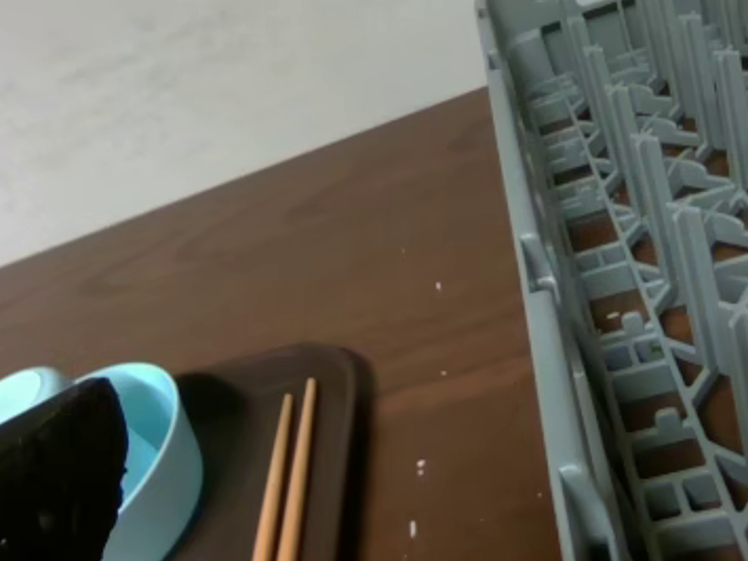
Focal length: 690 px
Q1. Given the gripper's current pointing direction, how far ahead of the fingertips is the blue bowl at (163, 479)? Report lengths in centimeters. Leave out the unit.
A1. 14.4

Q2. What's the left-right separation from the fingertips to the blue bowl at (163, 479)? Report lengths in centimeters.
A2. left 12.2

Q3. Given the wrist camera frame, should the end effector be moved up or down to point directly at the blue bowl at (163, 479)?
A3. down

